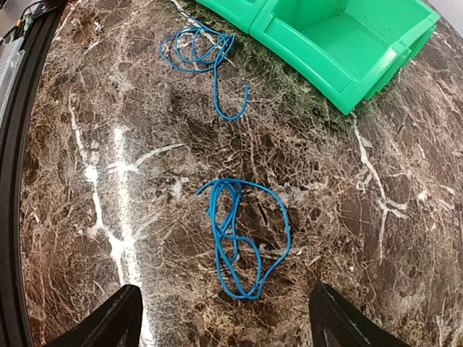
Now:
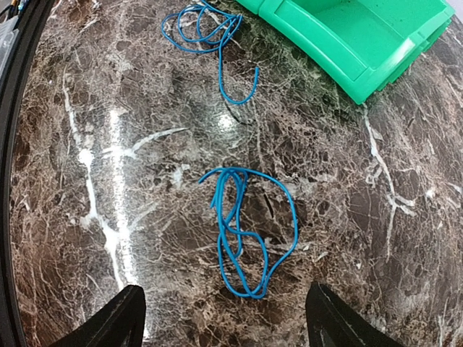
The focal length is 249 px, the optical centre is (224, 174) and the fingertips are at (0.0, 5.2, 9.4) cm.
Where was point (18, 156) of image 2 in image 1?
[27, 171]
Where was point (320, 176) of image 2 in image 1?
[311, 184]
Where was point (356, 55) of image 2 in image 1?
[341, 68]
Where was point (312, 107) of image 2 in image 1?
[302, 119]
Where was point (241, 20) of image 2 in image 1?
[235, 39]
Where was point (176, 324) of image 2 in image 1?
[178, 326]
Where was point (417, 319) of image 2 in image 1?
[414, 320]
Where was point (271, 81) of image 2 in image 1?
[264, 97]
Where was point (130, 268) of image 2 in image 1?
[134, 274]
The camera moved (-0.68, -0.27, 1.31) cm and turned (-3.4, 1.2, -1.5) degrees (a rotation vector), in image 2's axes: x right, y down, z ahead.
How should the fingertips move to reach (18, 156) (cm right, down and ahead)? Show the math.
Same point in image 1: (27, 171)
Lens distortion: too large to triangulate
Estimated depth ≈ 18.3 cm
Right of the camera ≈ -20.1 cm
Down from the camera ≈ -1.7 cm
Offset = (right, down, depth) - fingertips = (-20.1, -1.7, 18.3) - (0.0, 5.2, 9.4) = (-20.1, -6.9, 8.9) cm
Between the fingers? no
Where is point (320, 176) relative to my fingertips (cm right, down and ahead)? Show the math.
Same point in image 1: (311, 184)
Lens distortion: small
With the camera's turn undone = (311, 184) rotated by (3.4, -1.2, 1.5) degrees = (305, 171)
Parallax in x = 305 - 320 = -15 px
Pixels from centre = 305 - 224 = 81 px
Depth = (focal length × move right - pixels from centre × move ahead) / parallax = (249 × (-0.68) - 81 × 1.31) / (-15) = (-169.32 - 106.11) / (-15) = -275.43 / (-15) = 18.4 cm
Right of the camera ≈ 7.4 cm
Down from the camera ≈ 0.1 cm
Offset = (right, down, depth) - fingertips = (7.4, 0.1, 18.4) - (0.0, 5.2, 9.4) = (7.4, -5.1, 9.0) cm
Between the fingers? no
